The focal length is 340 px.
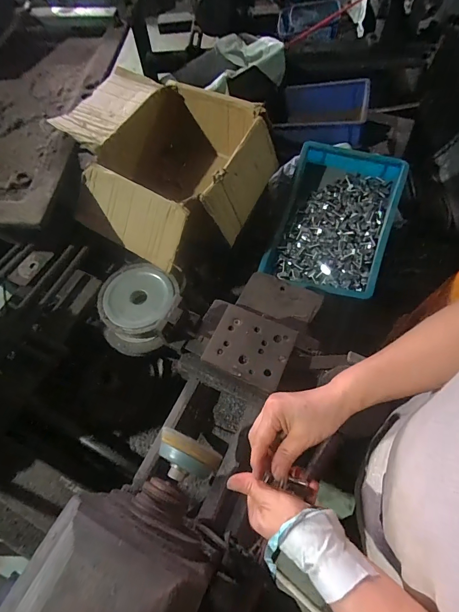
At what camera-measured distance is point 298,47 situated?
1.17 m

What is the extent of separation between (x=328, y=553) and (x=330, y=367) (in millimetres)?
236

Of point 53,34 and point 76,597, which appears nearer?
point 76,597

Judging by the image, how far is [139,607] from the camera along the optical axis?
26.2 cm

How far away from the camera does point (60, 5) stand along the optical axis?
3.295 feet

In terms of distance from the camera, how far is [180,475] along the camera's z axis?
1.230 ft

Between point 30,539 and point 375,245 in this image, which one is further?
point 375,245

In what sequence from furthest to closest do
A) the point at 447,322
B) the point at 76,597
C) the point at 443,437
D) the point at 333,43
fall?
the point at 333,43, the point at 447,322, the point at 76,597, the point at 443,437

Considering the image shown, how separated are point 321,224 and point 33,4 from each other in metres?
1.08

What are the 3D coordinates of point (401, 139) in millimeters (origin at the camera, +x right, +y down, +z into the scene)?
(510, -494, 1009)

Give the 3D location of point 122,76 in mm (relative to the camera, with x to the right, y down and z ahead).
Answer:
(-265, -567, 842)

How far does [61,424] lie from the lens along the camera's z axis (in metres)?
0.66

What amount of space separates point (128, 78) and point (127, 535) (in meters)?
0.95

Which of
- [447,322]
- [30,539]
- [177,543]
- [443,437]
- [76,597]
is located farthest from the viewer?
[30,539]

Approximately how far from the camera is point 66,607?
26.3 centimetres

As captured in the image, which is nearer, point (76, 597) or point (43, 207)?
point (76, 597)

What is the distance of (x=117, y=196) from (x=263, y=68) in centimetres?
73.7

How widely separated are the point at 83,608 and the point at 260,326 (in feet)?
1.12

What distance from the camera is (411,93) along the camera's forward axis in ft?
4.51

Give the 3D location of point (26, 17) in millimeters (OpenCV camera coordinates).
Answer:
(-588, -836, 984)

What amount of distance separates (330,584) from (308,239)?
0.67 meters

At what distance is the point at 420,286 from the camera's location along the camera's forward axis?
1.45 meters

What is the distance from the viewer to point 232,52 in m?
1.11
